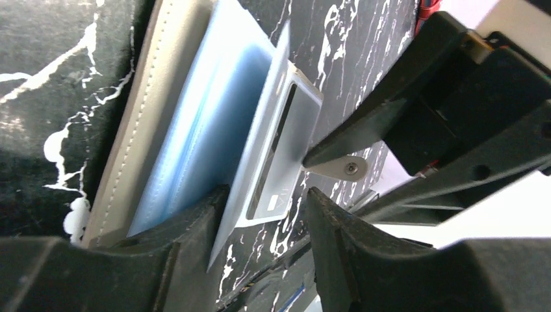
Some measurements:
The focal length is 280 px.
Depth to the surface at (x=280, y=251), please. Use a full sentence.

The distance between the lens and the surface at (x=280, y=251) is 10.4 in.

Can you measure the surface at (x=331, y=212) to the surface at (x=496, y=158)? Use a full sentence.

distance from the surface at (x=331, y=212) to the surface at (x=496, y=158) is roughly 3.9 in

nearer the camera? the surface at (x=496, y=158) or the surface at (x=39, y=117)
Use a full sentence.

Weighing the surface at (x=496, y=158) against the surface at (x=39, y=117) for camera distance, the nearer is the surface at (x=39, y=117).

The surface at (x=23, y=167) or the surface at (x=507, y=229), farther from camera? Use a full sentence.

Measured from the camera, the farther of the surface at (x=23, y=167) and the surface at (x=507, y=229) is the surface at (x=507, y=229).

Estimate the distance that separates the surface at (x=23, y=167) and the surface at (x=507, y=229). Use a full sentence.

In the real scene, the surface at (x=23, y=167) and the surface at (x=507, y=229) are separated by 31.4 in, point to point.

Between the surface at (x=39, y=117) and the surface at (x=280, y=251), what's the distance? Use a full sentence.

The direct distance between the surface at (x=39, y=117) and the surface at (x=280, y=251) works out to 8.9 in.

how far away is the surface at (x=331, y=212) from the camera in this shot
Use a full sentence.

The scene depth at the surface at (x=331, y=212) is 4.0 in.

